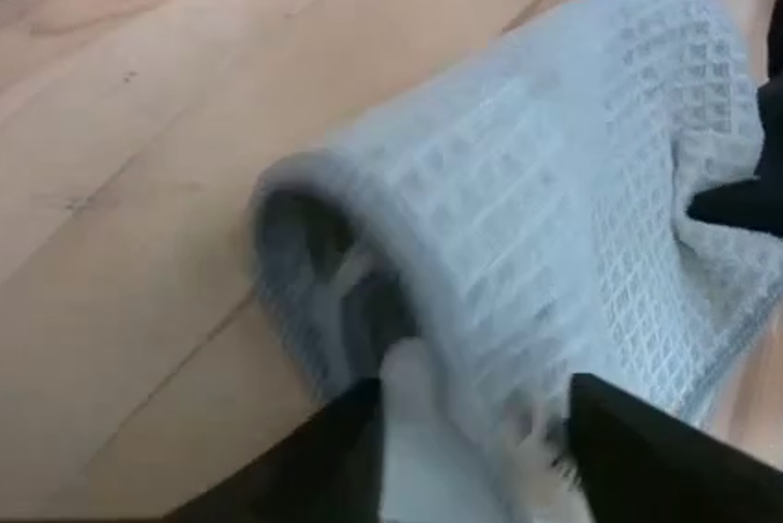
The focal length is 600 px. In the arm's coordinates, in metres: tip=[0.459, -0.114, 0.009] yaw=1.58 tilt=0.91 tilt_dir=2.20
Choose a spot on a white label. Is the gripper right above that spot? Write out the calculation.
White label: at (442, 444)
Going straight down, the gripper lands at: (450, 401)
Gap right in the picture ≈ 0.004 m
Gap up in the picture ≈ -0.009 m
Picture right, in the arm's axes = (cos(yaw), sin(yaw)) = (cos(1.58), sin(1.58)) = (-0.009, 1.000)
Picture up, in the arm's axes = (-sin(yaw), cos(yaw)) = (-1.000, -0.009)
Move = gap right × picture right + gap up × picture up = 0.004 × (-0.009, 1.000) + (-0.009) × (-1.000, -0.009) = (0.009, 0.004) m
Goal = tip + move = (0.459, -0.114) + (0.009, 0.004) = (0.468, -0.110) m
Distance to move = √(0.009² + 0.004²) = 0.010 m
Lined up (within 0.02 m)? 0.010 < 0.02, so yes
